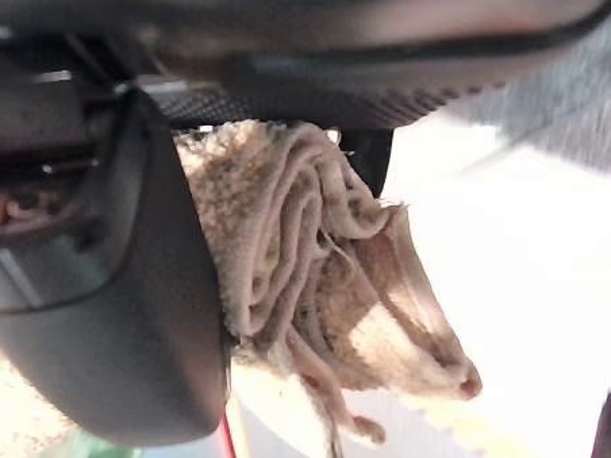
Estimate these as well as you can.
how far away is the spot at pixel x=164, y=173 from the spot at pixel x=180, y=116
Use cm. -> 3.4
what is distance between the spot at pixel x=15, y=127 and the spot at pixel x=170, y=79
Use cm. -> 2.9
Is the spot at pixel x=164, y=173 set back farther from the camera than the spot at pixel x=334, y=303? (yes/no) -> no
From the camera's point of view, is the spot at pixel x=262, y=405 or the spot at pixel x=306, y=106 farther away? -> spot at pixel x=262, y=405
